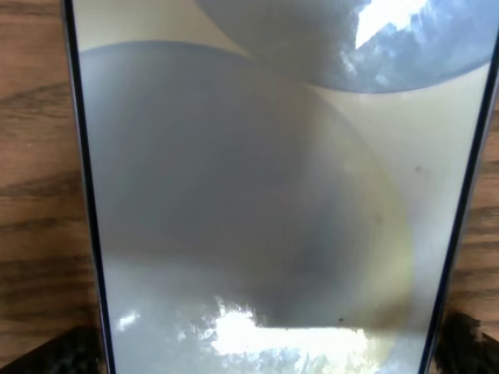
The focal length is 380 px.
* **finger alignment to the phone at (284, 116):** 0 inches to the right / 2 inches up
